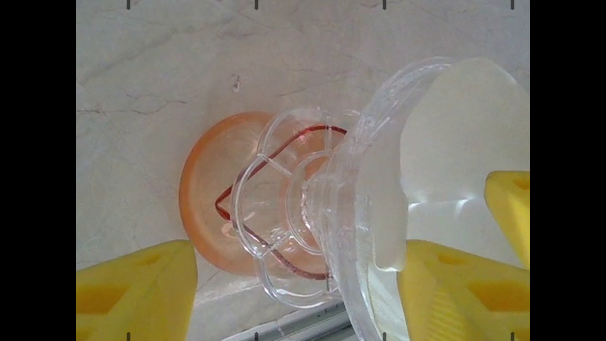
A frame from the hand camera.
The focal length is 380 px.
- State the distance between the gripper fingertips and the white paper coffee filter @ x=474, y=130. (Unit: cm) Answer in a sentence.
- Measured from the fingertips, the white paper coffee filter @ x=474, y=130 is 8.7 cm away.
